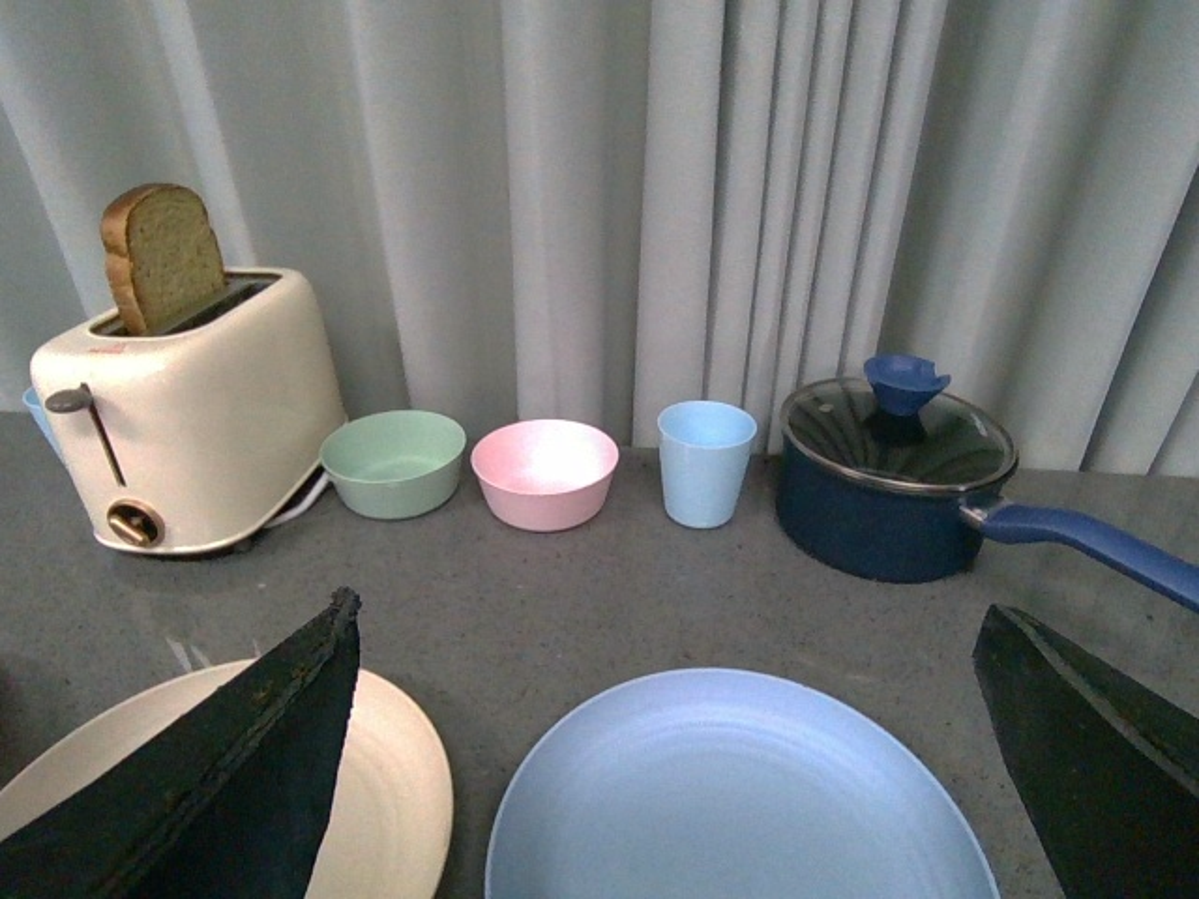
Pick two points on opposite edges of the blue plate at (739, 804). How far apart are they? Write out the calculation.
Real size ≈ 20.9 cm
Edges: (510, 783), (939, 783)
Size in pixels = 939 - 510 = 429 px
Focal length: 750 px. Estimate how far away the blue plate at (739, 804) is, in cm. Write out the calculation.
Distance from the camera = focal length * real size / size in pixels = 750 * 20.9 / 429 = 36.5 cm
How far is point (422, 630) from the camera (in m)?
0.49
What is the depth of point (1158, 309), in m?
0.59
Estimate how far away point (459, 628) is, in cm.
48.8
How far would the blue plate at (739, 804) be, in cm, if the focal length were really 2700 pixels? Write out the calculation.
Distance from the camera = focal length * real size / size in pixels = 2700 * 20.9 / 429 = 131.5 cm
